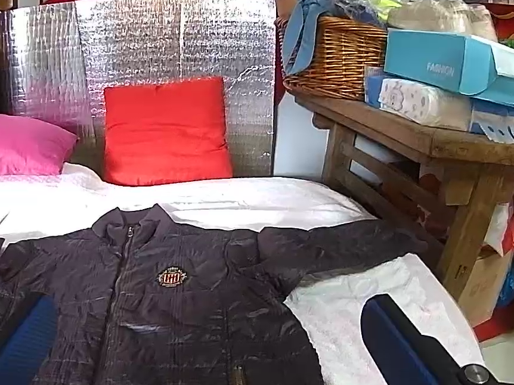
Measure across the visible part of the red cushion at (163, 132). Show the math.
Actual size ≈ 40.8 cm
Edge pixels: (105, 138), (225, 127)
Size in pixels = √((225 − 105)² + (138 − 127)²) = 121 px
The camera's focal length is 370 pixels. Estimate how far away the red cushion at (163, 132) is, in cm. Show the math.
Distance = focal length × actual size ÷ size in pixels = 370 × 40.8 ÷ 121 = 124.8 cm
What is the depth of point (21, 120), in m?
1.011
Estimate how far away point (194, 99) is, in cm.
126.9
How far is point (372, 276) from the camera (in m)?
0.625
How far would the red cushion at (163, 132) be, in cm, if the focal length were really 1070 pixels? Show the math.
Distance = focal length × actual size ÷ size in pixels = 1070 × 40.8 ÷ 121 = 360.8 cm
